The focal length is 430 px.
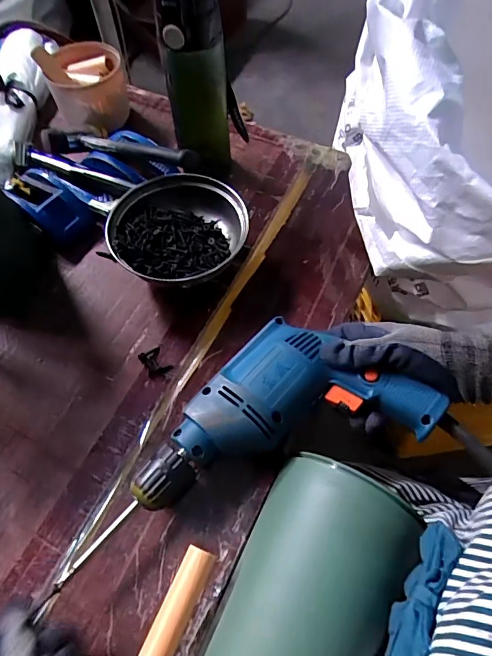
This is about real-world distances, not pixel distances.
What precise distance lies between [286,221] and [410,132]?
0.206 metres

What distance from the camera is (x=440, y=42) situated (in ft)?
1.247

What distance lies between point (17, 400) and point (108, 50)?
530 mm

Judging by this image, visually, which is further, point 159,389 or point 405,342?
point 159,389

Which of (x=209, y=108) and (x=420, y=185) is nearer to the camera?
(x=420, y=185)

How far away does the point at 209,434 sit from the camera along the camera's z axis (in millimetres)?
363

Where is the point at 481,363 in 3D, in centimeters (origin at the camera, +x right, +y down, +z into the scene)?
(19.6, 3.0, 35.6)

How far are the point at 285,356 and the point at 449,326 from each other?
12.61 inches

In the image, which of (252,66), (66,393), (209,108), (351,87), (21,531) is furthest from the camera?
(252,66)

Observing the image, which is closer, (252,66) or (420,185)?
(420,185)

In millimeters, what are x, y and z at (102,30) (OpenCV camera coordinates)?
(-394, -819, 1177)

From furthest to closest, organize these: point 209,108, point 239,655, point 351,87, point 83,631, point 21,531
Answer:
point 351,87
point 209,108
point 21,531
point 83,631
point 239,655

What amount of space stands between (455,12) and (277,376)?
41.4 centimetres

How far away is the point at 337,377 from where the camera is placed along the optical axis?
38.7 cm

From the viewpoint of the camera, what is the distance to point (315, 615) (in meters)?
0.299

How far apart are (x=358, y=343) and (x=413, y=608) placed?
0.197 m

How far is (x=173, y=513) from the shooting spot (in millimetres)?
378

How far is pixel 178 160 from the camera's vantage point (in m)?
0.440

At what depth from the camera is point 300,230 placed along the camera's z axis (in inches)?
21.37

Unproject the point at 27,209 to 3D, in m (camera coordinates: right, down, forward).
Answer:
(-0.260, -0.141, 0.510)

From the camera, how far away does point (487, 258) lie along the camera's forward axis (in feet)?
1.289

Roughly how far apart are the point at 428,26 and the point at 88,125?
0.460 metres

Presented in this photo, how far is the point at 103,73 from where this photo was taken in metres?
0.617
